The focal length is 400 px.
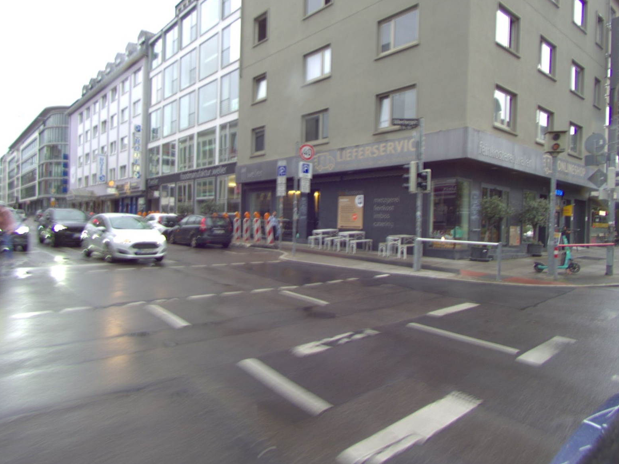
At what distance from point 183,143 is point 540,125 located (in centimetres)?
2425

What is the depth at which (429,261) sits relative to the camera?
1425cm

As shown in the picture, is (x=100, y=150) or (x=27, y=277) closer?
(x=27, y=277)

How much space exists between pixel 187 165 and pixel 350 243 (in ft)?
58.0

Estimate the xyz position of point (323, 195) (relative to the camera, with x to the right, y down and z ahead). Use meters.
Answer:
(0.68, -1.69, 19.34)

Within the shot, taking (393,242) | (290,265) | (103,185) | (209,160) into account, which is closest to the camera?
(290,265)

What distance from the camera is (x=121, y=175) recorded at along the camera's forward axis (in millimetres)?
39699

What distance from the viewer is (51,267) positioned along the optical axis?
1056 centimetres

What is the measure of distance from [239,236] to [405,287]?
596 inches

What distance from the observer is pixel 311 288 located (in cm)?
875

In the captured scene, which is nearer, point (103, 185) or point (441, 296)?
point (441, 296)

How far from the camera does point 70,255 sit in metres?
13.8

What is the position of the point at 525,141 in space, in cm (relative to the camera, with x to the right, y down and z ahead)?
(872, -354, 1678)

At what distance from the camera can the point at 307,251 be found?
54.0 ft

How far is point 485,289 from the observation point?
30.7 feet

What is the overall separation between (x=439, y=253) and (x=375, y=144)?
4816 mm

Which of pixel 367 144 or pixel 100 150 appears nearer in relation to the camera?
pixel 367 144

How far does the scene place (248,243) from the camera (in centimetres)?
2093

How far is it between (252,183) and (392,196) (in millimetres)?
9145

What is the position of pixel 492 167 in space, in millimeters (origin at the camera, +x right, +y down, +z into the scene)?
(6976, -2400, 15766)

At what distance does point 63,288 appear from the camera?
7592 millimetres

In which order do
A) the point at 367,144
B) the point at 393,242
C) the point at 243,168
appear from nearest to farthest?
the point at 393,242
the point at 367,144
the point at 243,168

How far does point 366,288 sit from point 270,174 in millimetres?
13219
